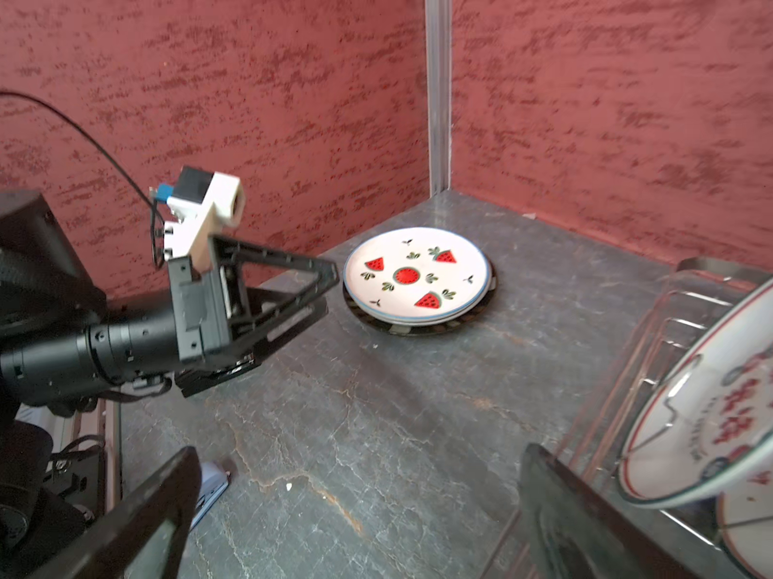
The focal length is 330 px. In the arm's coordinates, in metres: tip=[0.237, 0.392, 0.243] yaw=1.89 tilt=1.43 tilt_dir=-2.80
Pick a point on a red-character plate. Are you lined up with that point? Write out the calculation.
Red-character plate: pixel (732, 365)
Going straight down, the gripper lands: below the image
Offset right in the image: about 0.272 m
Offset up in the image: about 0.120 m
Image right, in the arm's axes = (cos(yaw), sin(yaw)) = (cos(1.89), sin(1.89)) = (-0.314, 0.949)
Image up, in the arm's axes = (-sin(yaw), cos(yaw)) = (-0.949, -0.314)
Move = offset right * image right + offset up * image up = 0.272 * (-0.314, 0.949) + 0.120 * (-0.949, -0.314) = (-0.199, 0.220) m
Goal = tip + move = (0.237, 0.392) + (-0.199, 0.220) = (0.038, 0.612) m
Length of the move = sqrt((-0.199)^2 + 0.220^2) = 0.297 m
Lined up (within 0.02 m)? 0.297 >= 0.02, so no
